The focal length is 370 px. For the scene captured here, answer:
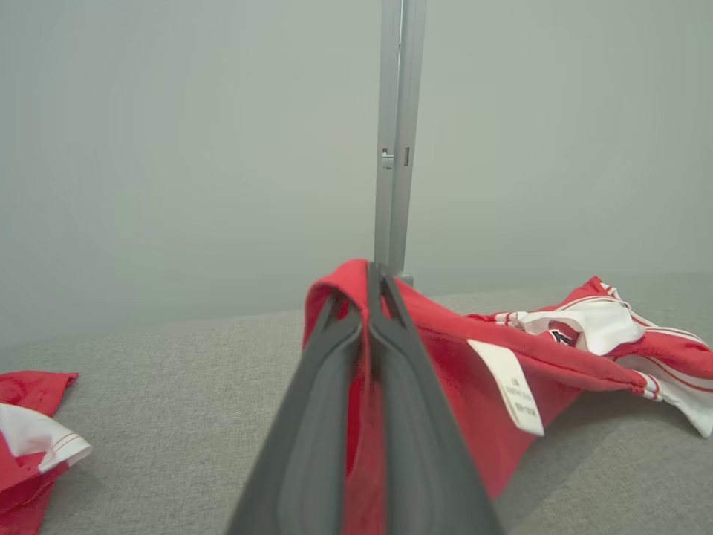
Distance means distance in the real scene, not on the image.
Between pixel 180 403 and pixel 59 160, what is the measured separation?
380mm

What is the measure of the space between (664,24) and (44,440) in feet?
3.11

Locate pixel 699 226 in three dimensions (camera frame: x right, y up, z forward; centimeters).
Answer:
(77.9, 9.3, 80.0)

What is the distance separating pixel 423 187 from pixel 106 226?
482 mm

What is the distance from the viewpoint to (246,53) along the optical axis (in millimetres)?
439

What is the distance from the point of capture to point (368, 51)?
0.48 metres

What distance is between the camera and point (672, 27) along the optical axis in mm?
584

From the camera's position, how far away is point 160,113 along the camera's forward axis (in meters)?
0.44

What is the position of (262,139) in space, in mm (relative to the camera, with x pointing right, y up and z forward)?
(-128, 176, 489)

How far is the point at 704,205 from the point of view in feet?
2.55

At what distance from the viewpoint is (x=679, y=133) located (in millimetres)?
679

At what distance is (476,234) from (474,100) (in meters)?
0.23

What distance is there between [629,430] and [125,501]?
0.33m

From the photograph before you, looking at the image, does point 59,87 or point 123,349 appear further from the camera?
point 59,87

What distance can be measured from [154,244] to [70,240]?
0.11m

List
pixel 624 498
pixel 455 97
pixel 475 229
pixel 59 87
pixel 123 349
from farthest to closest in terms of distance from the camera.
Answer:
pixel 475 229, pixel 455 97, pixel 59 87, pixel 123 349, pixel 624 498

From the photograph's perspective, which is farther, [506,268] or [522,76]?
[506,268]

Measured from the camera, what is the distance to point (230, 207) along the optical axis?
0.52 m

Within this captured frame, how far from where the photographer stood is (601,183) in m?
0.69

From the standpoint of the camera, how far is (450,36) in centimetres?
51.5

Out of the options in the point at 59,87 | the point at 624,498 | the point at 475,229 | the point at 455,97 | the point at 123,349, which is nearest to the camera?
the point at 624,498

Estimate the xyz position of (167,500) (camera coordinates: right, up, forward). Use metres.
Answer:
(-0.109, -0.135, 0.207)

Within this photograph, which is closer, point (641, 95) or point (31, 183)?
point (31, 183)
